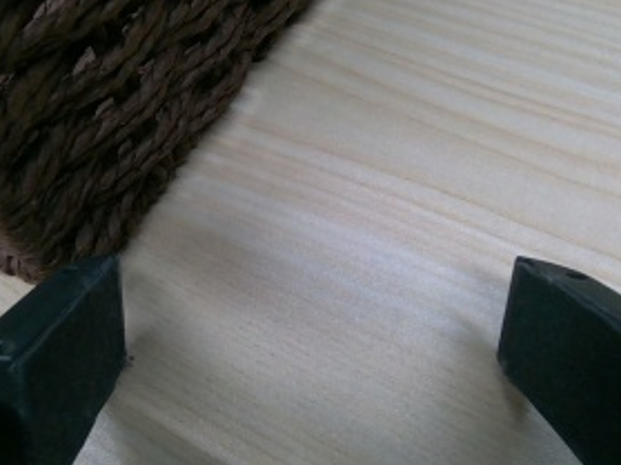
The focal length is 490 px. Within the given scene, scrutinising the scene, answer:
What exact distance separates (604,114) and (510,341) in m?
0.092

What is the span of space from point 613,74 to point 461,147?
0.194 feet

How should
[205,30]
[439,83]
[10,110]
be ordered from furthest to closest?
[439,83], [205,30], [10,110]

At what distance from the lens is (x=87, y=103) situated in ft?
0.307

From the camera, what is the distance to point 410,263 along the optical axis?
119 mm

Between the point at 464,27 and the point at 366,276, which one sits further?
the point at 464,27

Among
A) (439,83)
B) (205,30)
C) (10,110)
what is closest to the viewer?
(10,110)

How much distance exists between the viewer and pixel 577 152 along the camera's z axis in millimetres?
140

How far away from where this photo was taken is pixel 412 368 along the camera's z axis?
106 millimetres

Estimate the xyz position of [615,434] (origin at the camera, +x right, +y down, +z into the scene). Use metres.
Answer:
(0.041, 0.028, 0.069)

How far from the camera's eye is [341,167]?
0.432 ft

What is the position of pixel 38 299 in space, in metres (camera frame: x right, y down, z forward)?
(-0.038, 0.009, 0.065)

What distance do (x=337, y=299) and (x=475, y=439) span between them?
40 millimetres

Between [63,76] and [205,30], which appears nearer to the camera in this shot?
[63,76]

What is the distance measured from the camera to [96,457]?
90 millimetres

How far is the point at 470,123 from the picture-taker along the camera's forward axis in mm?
143

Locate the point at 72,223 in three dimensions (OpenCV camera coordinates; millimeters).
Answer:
(-50, -2, 97)

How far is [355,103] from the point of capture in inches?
5.67

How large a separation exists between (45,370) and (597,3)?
0.655 ft

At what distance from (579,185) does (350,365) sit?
0.080 m

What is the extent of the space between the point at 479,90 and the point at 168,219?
9.9 centimetres

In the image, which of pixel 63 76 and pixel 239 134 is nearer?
pixel 63 76

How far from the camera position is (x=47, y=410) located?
0.190ft
